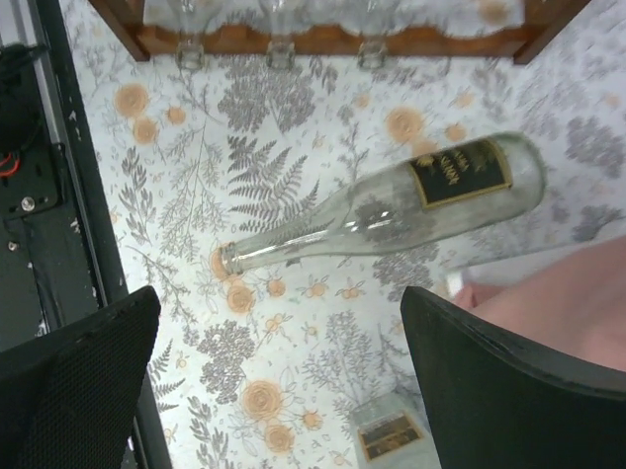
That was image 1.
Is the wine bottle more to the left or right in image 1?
right
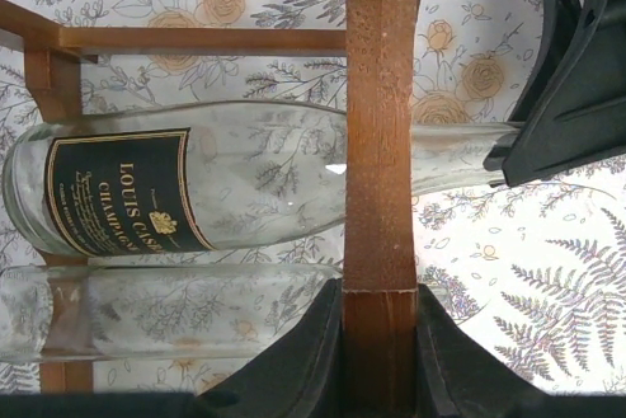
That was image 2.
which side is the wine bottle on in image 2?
left
